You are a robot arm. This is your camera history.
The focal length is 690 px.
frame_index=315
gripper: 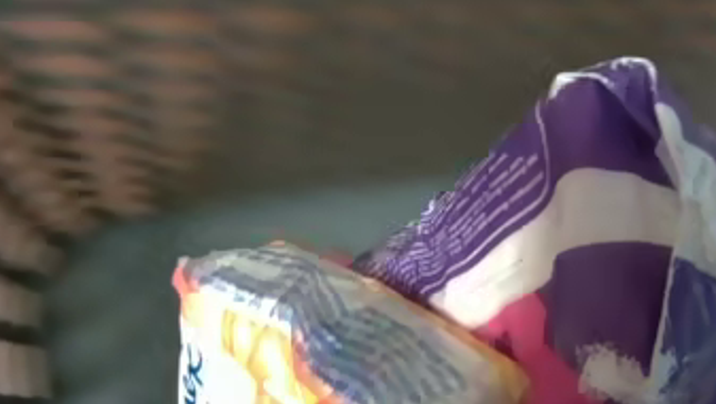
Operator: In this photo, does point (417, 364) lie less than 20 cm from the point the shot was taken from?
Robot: Yes.
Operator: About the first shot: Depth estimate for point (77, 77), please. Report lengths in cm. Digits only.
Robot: 27.3
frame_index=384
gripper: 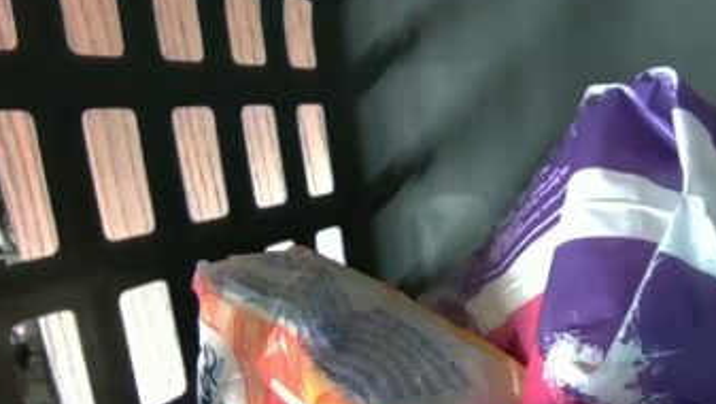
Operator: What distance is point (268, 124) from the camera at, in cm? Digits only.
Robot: 18.2
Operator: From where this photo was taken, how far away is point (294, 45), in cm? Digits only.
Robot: 19.4
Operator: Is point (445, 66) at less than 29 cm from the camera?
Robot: Yes.
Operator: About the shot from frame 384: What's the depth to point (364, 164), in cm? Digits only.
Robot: 21.3
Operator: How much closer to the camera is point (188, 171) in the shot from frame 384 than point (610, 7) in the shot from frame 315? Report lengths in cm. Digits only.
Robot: 13.6
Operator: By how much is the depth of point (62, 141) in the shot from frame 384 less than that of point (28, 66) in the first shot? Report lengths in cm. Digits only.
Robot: 13.0
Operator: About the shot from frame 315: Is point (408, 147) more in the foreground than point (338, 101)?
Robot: No.
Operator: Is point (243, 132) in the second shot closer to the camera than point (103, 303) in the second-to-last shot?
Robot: Yes.
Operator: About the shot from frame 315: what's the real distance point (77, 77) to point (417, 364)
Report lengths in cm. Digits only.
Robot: 23.1
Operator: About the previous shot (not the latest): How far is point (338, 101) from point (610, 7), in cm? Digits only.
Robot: 12.6
